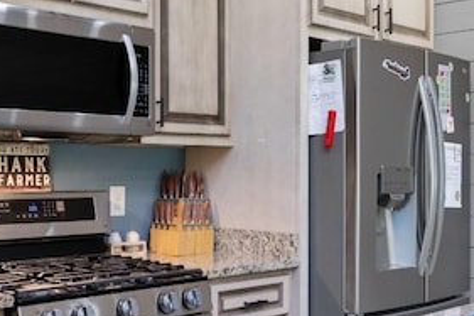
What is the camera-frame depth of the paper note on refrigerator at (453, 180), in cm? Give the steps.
Opposite edges: (453, 142), (452, 209)
Physical size parallel to the image plane ≈ 28.5 cm
Apparent size = √((453 - 452)² + (209 - 142)²) = 67 px
Focal length ≈ 810 px
Distance = focal length × physical size / apparent size = 810 × 28.5 / 67 = 344.6 cm
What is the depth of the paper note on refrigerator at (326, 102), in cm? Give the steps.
Opposite edges: (323, 60), (323, 136)
Physical size parallel to the image plane ≈ 29.1 cm
Apparent size = 136 - 60 = 76 px
Distance = focal length × physical size / apparent size = 810 × 29.1 / 76 = 310.1 cm
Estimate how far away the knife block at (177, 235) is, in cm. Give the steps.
Opposite edges: (181, 198), (181, 262)
Physical size parallel to the image plane ≈ 26.0 cm
Apparent size = 262 - 198 = 64 px
Distance = focal length × physical size / apparent size = 810 × 26.0 / 64 = 329.1 cm
